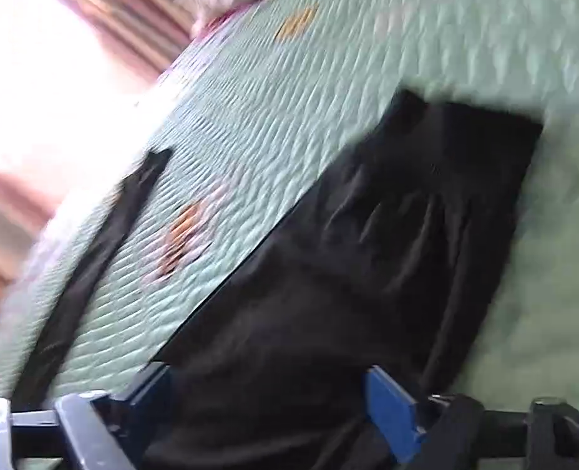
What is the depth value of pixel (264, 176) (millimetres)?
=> 347 millimetres
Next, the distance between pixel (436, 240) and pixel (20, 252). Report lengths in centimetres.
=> 253.2 centimetres
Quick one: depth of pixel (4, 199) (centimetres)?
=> 216.2 centimetres
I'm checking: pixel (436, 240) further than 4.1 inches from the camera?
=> yes
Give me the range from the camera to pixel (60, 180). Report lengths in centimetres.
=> 231.7 centimetres
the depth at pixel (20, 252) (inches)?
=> 87.0 inches
